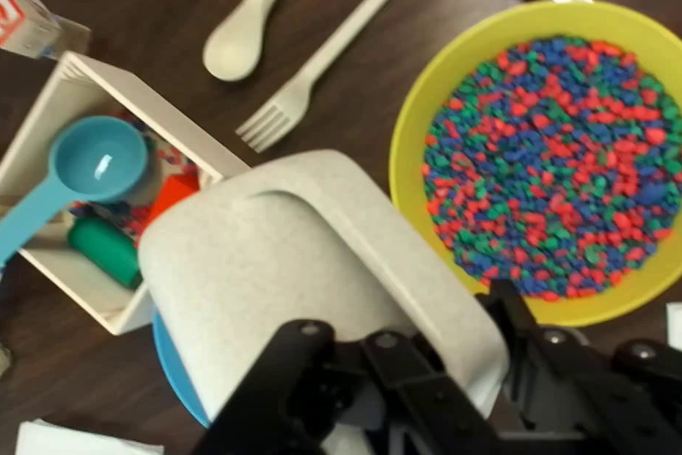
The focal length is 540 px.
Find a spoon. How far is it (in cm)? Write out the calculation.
Position in the image: (235, 41)
Opposite edges: (219, 24), (262, 39)
Span in the image = sqrt((262 - 219)^2 + (39 - 24)^2) = 46 px
Actual span: about 3.2 cm
Depth = focal length * actual span / span in the image = 540 * 3.2 / 46 = 37.6 cm
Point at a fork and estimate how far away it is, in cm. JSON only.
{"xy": [281, 113], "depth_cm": 37.3}
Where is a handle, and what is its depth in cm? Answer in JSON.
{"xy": [42, 202], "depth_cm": 33.2}
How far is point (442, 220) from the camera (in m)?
0.328
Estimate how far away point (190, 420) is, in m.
0.422
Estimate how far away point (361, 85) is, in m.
0.367
